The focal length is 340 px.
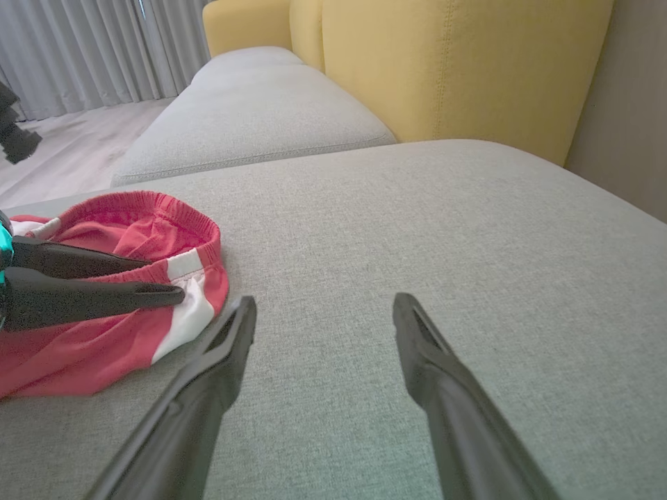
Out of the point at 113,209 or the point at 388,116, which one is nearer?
the point at 113,209

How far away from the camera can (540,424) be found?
15.9cm

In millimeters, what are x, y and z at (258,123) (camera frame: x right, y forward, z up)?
(-149, 688, 247)

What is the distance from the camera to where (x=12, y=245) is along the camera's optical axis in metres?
0.18

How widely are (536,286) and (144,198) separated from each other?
286 mm

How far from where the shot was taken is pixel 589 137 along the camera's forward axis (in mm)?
651

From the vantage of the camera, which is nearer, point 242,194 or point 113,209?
point 113,209

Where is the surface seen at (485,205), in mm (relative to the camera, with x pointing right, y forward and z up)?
(135, 315, 39)

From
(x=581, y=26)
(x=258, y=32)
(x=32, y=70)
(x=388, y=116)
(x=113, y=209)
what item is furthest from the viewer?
(x=32, y=70)

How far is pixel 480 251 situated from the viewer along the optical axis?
26.0cm

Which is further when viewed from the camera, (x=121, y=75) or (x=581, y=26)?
(x=121, y=75)

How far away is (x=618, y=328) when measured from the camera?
0.20 meters

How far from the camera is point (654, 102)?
532 mm

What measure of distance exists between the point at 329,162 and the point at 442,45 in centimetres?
30.6

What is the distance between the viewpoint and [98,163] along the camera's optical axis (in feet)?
5.82

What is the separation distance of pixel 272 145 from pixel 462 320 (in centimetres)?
51.7

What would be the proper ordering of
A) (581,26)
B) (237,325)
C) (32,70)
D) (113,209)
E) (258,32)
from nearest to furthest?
(237,325)
(113,209)
(581,26)
(258,32)
(32,70)

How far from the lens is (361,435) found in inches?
6.22

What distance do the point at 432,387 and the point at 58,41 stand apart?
13.549 ft

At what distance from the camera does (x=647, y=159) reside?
0.56 m

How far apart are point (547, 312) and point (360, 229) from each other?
144mm

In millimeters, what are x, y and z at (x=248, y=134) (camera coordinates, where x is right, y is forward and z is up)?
(-160, 652, 215)

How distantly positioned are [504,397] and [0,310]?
247mm
